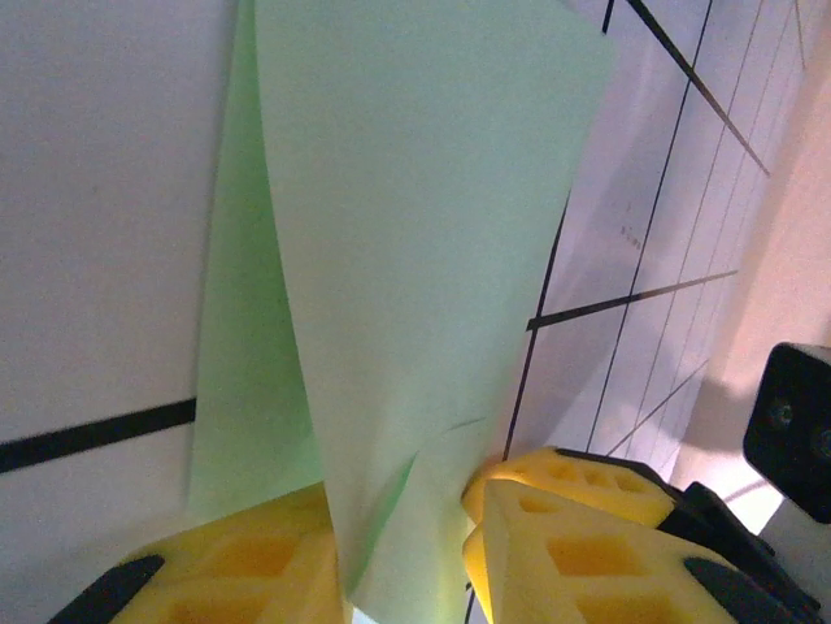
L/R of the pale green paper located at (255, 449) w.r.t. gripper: left
